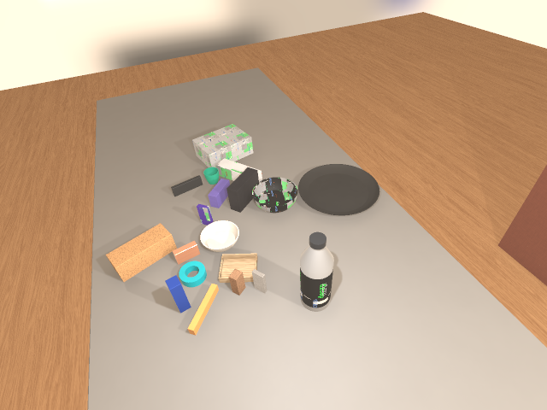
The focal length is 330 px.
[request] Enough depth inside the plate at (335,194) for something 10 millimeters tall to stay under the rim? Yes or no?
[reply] Yes
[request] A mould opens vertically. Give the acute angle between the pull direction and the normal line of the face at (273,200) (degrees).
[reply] Around 0 degrees
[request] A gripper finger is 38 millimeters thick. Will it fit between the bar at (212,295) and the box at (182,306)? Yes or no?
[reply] No
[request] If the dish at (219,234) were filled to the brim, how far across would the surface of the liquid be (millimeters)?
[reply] Around 92 millimeters
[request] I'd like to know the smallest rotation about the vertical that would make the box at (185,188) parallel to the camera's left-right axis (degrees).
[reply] Around 34 degrees
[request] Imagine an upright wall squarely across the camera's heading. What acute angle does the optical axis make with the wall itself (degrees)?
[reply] Around 48 degrees
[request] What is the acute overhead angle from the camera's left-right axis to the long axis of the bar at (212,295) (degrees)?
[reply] Around 72 degrees
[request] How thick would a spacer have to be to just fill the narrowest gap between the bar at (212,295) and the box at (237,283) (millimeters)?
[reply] Around 32 millimeters
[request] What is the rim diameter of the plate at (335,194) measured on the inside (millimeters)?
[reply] Around 223 millimeters
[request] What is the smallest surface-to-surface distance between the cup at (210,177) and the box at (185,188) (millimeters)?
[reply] Around 11 millimeters
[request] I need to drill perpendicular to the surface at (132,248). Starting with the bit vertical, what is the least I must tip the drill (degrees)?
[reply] Around 0 degrees
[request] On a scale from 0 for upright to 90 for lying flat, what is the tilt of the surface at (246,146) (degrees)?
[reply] Around 0 degrees
